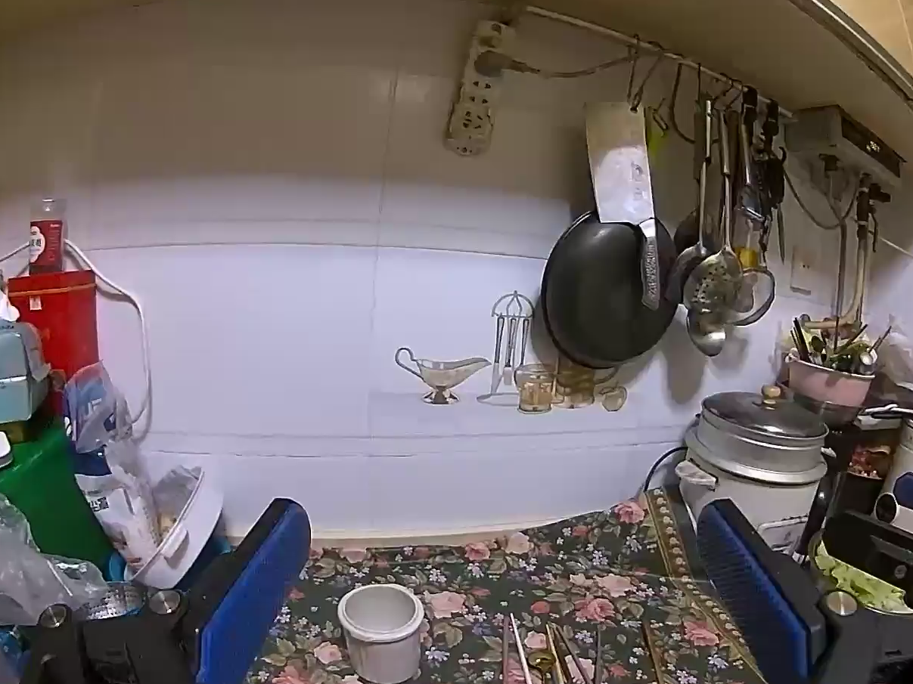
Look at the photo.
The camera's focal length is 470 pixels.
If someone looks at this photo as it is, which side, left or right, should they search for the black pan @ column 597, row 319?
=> Right.
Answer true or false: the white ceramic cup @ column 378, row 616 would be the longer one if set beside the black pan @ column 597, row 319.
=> False.
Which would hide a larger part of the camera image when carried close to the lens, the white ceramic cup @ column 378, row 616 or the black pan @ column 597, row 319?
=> The black pan.
